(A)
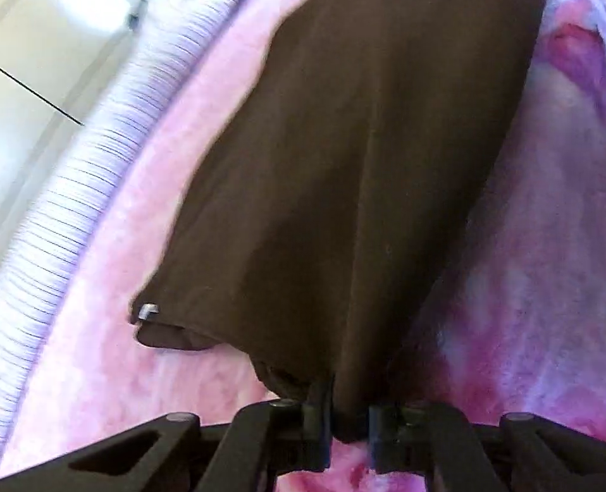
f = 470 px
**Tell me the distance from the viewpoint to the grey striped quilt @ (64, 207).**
Close to 79.9 centimetres.

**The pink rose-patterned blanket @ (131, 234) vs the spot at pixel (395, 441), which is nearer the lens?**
The spot at pixel (395, 441) is closest.

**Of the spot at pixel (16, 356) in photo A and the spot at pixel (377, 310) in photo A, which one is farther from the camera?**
The spot at pixel (16, 356) in photo A is further.

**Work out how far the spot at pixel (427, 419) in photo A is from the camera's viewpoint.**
Around 9.4 centimetres.

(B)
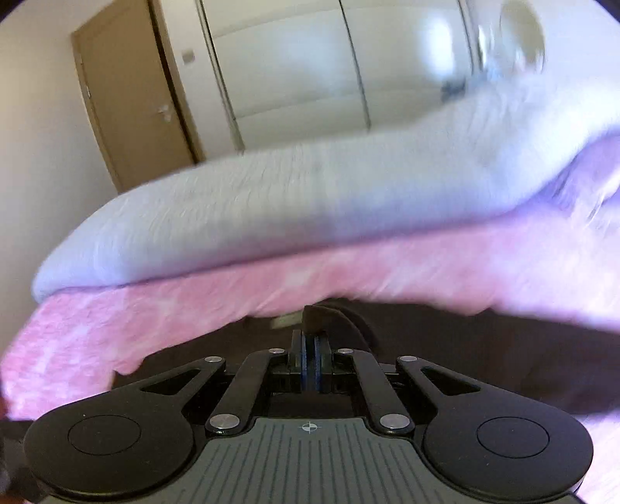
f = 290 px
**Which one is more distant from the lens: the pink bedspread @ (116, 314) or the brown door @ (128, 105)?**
The brown door is the farther one.

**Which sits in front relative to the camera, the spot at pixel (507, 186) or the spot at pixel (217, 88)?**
The spot at pixel (507, 186), it seems.

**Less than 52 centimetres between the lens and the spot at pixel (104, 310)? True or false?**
true

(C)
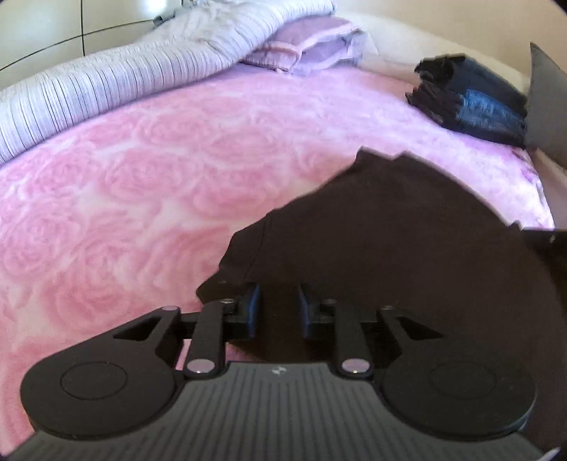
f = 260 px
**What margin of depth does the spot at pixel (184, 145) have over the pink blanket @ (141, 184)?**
I'd say 6.7 centimetres.

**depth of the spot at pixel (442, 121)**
The depth is 48.0 centimetres.

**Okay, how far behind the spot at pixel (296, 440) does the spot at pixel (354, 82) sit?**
The spot at pixel (354, 82) is 60.7 centimetres farther back.

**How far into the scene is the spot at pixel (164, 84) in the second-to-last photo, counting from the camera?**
Around 125.7 centimetres.

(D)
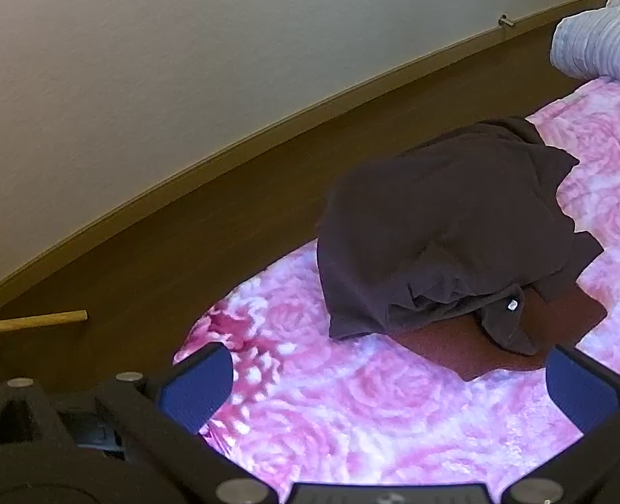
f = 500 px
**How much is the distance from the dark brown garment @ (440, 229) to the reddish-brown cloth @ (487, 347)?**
That's roughly 12.0 centimetres.

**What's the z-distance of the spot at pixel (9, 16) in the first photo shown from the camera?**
Roughly 145.2 centimetres.

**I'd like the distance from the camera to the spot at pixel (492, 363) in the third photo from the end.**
Close to 15.5 centimetres.

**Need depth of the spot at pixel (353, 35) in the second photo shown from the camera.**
Around 104.6 centimetres.

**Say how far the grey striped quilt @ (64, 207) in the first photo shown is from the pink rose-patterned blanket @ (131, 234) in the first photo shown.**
They're about 31.6 centimetres apart.

